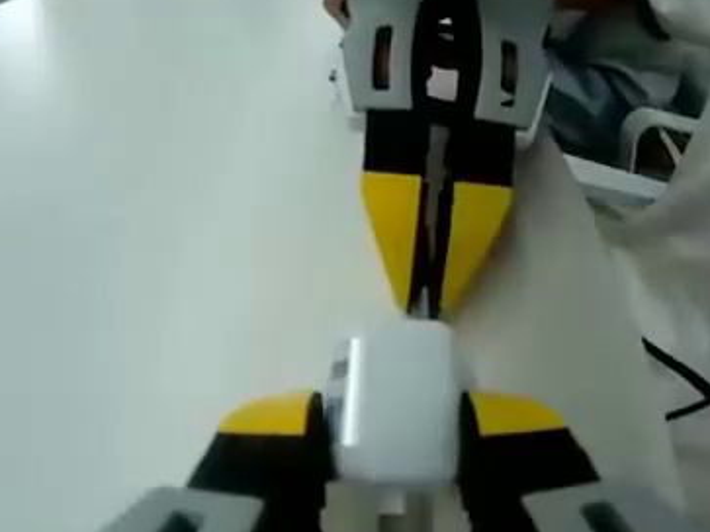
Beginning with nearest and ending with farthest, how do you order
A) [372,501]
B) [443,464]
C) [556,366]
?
[443,464] < [372,501] < [556,366]

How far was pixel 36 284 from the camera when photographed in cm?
16.0

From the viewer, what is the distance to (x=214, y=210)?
0.190m

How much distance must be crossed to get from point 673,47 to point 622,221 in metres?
0.476

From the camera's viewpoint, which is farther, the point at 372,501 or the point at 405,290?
the point at 405,290

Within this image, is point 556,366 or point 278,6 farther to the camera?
point 278,6

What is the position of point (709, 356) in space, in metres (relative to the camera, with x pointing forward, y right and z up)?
(0.226, 0.269, -0.085)

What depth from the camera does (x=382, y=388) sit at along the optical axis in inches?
3.99

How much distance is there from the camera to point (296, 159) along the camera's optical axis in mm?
212

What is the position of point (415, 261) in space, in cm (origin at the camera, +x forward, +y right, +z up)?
(14.3, 2.1, 0.2)

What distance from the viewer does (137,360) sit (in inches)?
5.68

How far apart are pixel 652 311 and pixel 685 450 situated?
5.26 inches

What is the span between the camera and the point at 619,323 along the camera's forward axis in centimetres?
15.2

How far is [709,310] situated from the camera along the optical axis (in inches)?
9.23

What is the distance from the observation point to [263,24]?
12.87 inches

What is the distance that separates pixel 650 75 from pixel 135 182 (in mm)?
851

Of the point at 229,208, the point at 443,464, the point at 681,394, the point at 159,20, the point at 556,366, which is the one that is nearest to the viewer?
the point at 443,464

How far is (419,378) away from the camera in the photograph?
103mm

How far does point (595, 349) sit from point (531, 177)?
4.05 inches

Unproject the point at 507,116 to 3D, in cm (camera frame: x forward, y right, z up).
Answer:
(13.2, 5.4, 5.2)

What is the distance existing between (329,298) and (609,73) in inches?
30.23

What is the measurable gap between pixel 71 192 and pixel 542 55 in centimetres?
25.0

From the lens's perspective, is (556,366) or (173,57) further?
(173,57)
